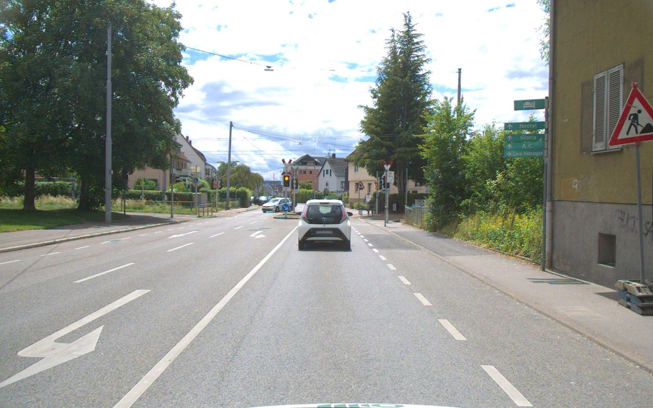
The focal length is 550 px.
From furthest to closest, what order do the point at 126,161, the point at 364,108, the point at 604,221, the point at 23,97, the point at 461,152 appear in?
the point at 364,108 → the point at 126,161 → the point at 23,97 → the point at 461,152 → the point at 604,221

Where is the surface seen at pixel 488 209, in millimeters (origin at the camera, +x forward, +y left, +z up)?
(19227, -5473, -281)

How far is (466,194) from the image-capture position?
24889 millimetres

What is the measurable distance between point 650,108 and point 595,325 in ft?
9.70

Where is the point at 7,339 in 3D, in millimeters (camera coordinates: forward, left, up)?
(5907, 3485, -1419)

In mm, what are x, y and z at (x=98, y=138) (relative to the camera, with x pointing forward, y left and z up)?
(30770, 13089, 3313)

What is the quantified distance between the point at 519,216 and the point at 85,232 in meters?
17.4

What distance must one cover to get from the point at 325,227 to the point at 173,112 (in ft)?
88.5

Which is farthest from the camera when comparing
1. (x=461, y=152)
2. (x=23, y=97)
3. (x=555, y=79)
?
(x=23, y=97)

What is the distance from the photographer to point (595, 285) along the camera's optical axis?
375 inches

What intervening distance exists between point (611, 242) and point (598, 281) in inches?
27.3

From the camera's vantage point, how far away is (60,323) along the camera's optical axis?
666 cm

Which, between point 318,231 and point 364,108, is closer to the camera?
point 318,231

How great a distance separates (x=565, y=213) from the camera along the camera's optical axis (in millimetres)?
11134

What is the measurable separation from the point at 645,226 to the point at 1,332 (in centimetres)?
881

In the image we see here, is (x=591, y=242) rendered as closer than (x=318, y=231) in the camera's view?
Yes

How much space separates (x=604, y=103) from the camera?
9.51 m

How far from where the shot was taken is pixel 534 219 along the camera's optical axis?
15612 mm

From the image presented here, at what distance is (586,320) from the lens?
7082mm

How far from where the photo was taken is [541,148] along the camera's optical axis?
1108 centimetres

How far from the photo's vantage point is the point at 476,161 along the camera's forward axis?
2146cm

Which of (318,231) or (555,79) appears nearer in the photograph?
(555,79)

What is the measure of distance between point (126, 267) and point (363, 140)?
138 feet
